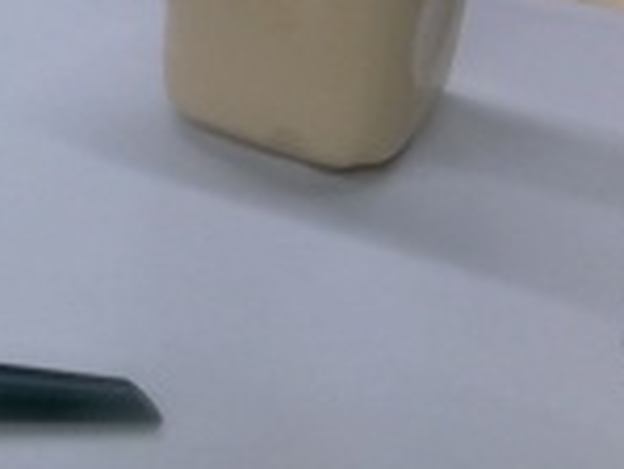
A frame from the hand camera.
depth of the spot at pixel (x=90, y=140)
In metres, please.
0.288 m
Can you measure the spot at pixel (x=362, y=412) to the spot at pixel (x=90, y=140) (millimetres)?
129 mm
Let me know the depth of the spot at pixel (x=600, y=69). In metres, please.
0.363 m
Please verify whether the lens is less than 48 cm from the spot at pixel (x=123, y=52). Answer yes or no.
yes
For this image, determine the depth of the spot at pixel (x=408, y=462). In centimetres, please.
20.7 cm
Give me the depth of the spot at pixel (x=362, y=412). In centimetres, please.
21.6 cm
